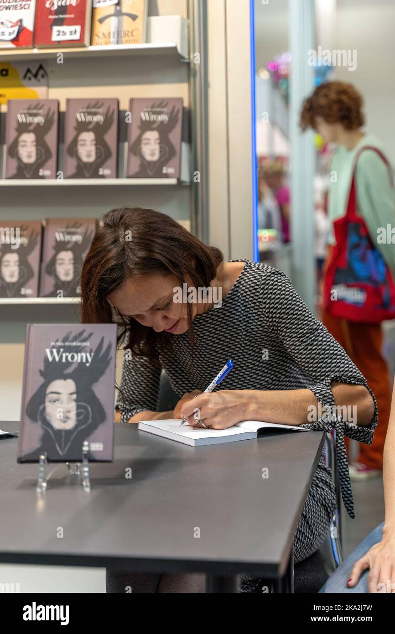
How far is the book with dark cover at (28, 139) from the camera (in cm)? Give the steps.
Edge pixels: (32, 99), (30, 179)
Physical span ≈ 33.6 cm
Span in the image = √((32 - 30)² + (179 - 99)²) = 80 px
Focal length ≈ 690 px
Distance from the camera = focal length × physical span / span in the image = 690 × 33.6 / 80 = 289.8 cm
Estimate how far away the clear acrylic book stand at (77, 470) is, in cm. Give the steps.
Edge pixels: (38, 466), (88, 466)
Physical span ≈ 8.9 cm
Span in the image = 88 - 38 = 50 px
Distance from the camera = focal length × physical span / span in the image = 690 × 8.9 / 50 = 122.8 cm
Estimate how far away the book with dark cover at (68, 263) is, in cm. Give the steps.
Edge pixels: (70, 218), (65, 298)
Physical span ≈ 33.7 cm
Span in the image = √((70 - 65)² + (298 - 218)²) = 80 px
Distance from the camera = focal length × physical span / span in the image = 690 × 33.7 / 80 = 290.7 cm
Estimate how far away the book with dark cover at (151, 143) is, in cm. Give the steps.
Edge pixels: (154, 98), (154, 178)
Physical span ≈ 32.5 cm
Span in the image = 178 - 98 = 80 px
Distance from the camera = focal length × physical span / span in the image = 690 × 32.5 / 80 = 280.3 cm
